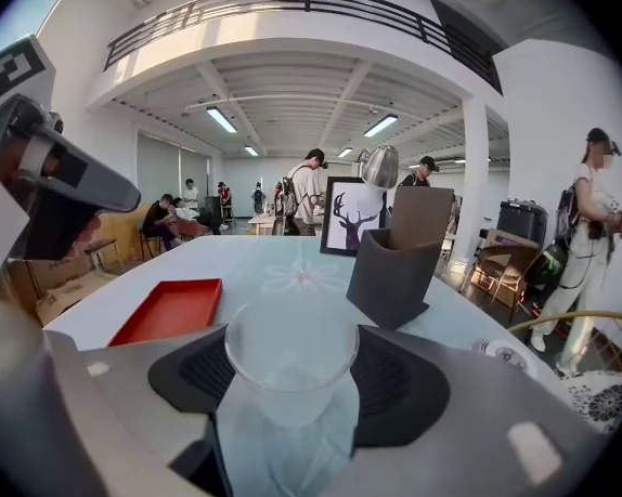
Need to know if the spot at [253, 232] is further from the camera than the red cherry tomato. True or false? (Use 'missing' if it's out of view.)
missing
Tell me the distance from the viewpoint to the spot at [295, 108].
2.57 metres
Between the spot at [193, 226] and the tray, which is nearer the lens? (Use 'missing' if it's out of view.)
The tray
